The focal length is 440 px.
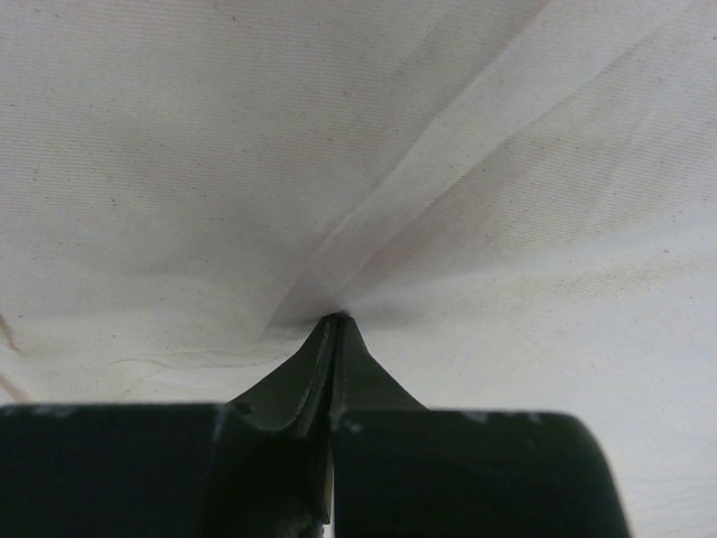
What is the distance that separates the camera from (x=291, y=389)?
0.085 metres

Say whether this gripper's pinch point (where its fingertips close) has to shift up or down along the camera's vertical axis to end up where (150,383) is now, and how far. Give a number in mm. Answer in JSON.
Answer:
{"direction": "down", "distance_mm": 25}

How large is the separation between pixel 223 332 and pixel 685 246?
0.144m

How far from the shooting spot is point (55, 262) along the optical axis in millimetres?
119

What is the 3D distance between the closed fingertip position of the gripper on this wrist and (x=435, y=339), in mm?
34

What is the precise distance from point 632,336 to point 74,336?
19.6cm

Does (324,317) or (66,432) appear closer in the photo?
(66,432)

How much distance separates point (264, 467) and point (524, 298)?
0.379 ft

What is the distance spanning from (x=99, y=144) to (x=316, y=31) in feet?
0.173

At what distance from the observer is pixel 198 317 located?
0.140 metres

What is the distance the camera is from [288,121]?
0.092 meters

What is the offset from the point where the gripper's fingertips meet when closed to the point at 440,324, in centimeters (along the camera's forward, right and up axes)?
(0.1, 3.4, 0.0)

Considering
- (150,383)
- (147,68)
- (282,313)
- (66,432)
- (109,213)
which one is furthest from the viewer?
(150,383)

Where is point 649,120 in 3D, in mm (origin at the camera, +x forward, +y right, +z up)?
(96, 64, 34)

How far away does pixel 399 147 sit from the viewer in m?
0.098

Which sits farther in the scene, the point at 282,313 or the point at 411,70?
the point at 282,313

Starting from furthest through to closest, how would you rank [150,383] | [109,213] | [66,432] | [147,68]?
[150,383] → [109,213] → [147,68] → [66,432]

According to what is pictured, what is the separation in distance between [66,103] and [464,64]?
0.260 feet

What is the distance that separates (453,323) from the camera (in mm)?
150

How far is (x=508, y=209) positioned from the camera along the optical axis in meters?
0.113

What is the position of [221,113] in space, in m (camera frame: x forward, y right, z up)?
(0.090, -0.028, 0.033)

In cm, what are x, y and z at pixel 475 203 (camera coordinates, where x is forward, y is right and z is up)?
(11.1, 3.0, 1.8)

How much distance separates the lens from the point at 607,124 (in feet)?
0.316

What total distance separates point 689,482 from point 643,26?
33.4 cm

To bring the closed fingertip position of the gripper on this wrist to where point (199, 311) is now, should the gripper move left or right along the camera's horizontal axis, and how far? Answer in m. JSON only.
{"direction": "left", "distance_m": 0.044}

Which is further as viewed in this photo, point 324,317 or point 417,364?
point 417,364

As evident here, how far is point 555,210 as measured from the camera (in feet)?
0.375
